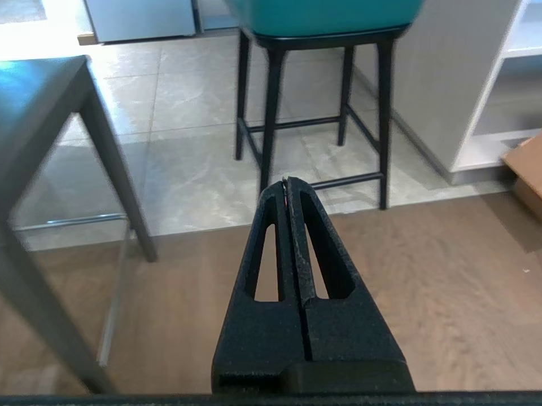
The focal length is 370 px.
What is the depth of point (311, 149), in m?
1.43
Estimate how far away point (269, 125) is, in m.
0.92
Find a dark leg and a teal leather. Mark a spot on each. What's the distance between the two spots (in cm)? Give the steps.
Dark leg: pixel (347, 74), depth ≈ 120.3 cm
Teal leather: pixel (271, 17), depth ≈ 71.8 cm
Offset in the image plane ≈ 27.6 cm
Depth offset = 120.3 - 71.8 = 48.5 cm
Distance = sqrt(offset in the image plane^2 + depth offset^2) = sqrt(27.6^2 + 48.5^2) = 55.8 cm
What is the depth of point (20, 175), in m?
0.43
